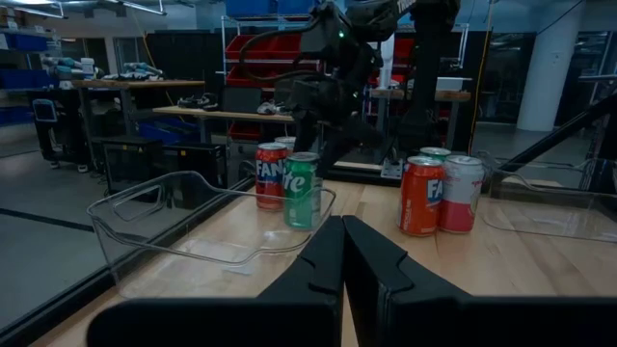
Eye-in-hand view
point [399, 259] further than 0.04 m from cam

yes

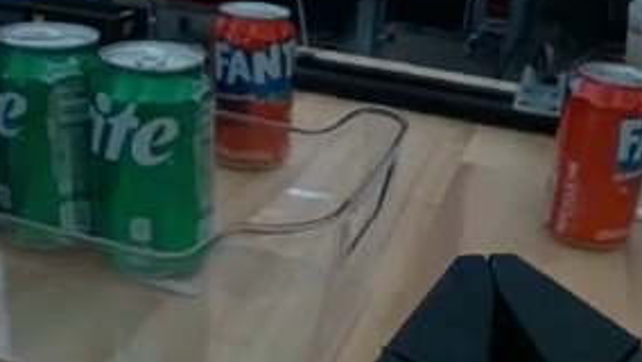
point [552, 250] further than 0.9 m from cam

no

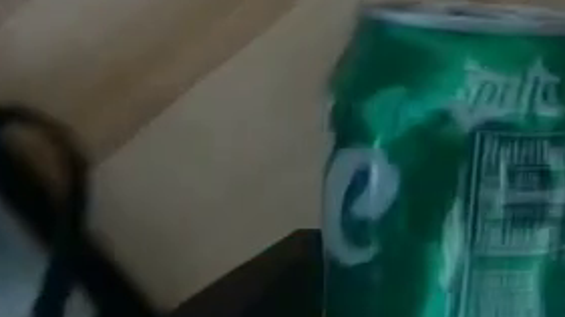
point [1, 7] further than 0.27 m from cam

no

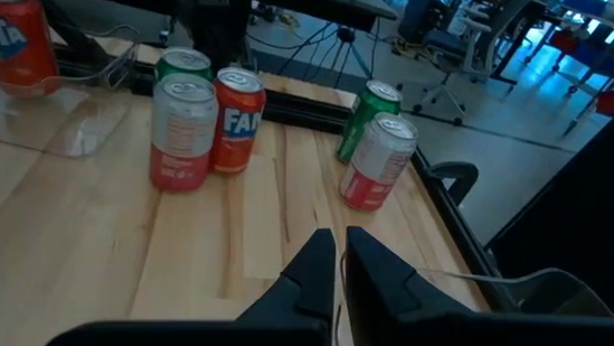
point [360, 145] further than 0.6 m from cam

no

